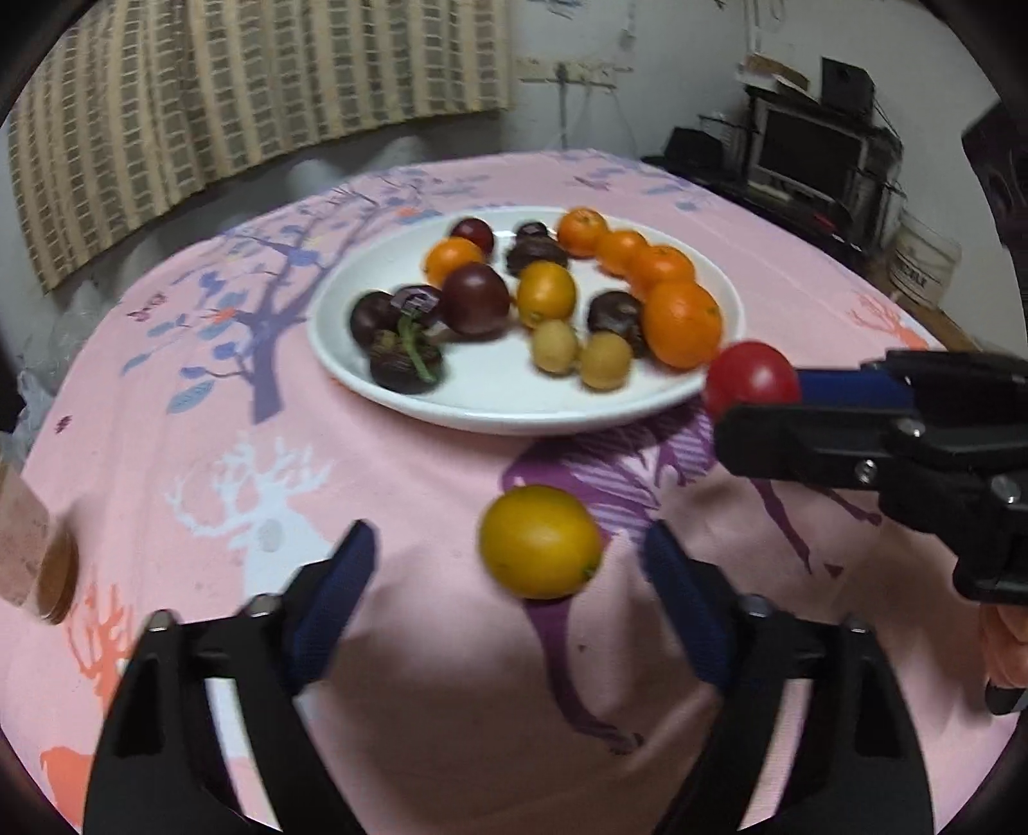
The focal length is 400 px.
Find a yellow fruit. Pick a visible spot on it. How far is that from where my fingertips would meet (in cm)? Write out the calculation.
Where the fingertips would meet: pixel (507, 525), depth ≈ 13.1 cm
Yellow fruit: pixel (540, 546), depth ≈ 11.0 cm
Ahead = object depth - fingertip depth = 11.0 - 13.1 = -2.1 cm
Right of the fingertips ≈ 1.0 cm
Down from the fingertips ≈ 0.1 cm
Total distance = sqrt(ahead^2 + right^2 + down^2) = sqrt((-2.1)^2 + 1.0^2 + 0.1^2) = 2.3 cm
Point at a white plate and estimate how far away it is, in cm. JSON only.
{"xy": [494, 392], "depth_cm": 18.8}
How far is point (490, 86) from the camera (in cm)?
72.5
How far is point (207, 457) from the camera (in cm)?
17.3
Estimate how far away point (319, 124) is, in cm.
67.6
